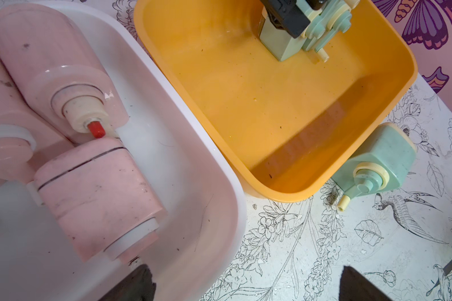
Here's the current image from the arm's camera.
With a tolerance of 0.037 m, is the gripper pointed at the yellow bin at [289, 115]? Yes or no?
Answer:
no
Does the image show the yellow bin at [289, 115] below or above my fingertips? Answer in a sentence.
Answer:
In the image, the yellow bin at [289, 115] is above the fingertips.
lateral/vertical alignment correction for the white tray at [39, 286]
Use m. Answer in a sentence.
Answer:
To center the white tray on the tool axis, the gripper moves 0.170 m to the left and 0.065 m down.
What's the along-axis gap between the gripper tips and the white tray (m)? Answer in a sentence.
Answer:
Ignoring sideways offset, the white tray is ahead of the fingertips along the gripper's pointing direction by 0.037 m.
